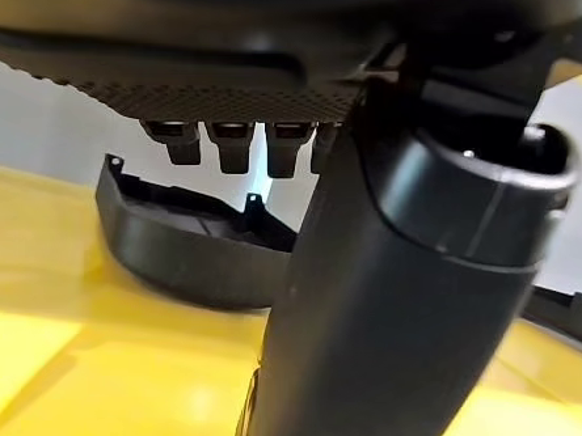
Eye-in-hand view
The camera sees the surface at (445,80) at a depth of 5.9 centimeters.
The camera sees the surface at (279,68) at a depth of 6.0 centimeters.
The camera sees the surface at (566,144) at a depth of 6.2 centimeters.
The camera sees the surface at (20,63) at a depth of 5.8 centimeters.
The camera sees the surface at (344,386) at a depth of 7.0 centimeters.
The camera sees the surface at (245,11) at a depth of 5.0 centimeters.
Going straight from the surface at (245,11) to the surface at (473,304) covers 5.3 centimeters.
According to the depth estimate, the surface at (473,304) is 6.2 centimeters from the camera.
